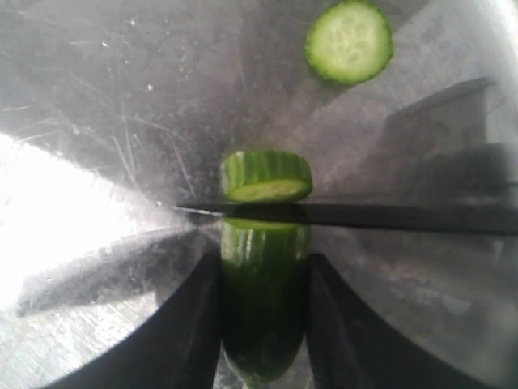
**Distance from the end of the fingers to the plate @ (97, 121), please.**
about 6.7 cm

**to reach the knife @ (380, 216) do the jaws go right? Answer yes or no.**
yes

**In the wrist cam, what up/down offset separates the end effector's pointing axis from the knife @ (380, 216)?**
up 1.5 cm

**In gripper-forward terms, how far away is the knife @ (380, 216) from the tips?**
about 1.4 cm

**How long is a straight line from the fingertips to the vegetable @ (264, 309)?**
about 1.9 cm

